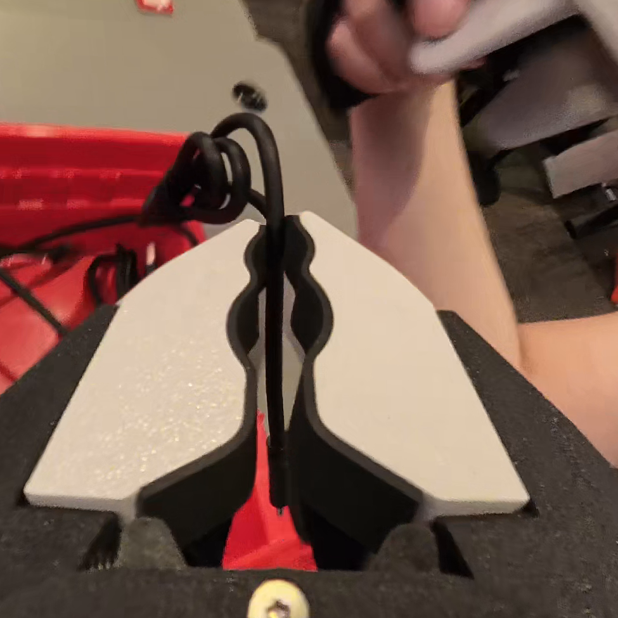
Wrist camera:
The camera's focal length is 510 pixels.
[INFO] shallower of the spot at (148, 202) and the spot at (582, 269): The spot at (148, 202).
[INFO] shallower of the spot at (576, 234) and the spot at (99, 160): The spot at (99, 160).
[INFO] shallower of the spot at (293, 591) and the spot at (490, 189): The spot at (293, 591).
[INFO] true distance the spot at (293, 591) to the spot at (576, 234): 226 cm.
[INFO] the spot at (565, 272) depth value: 192 cm.
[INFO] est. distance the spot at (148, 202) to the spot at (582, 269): 214 cm.
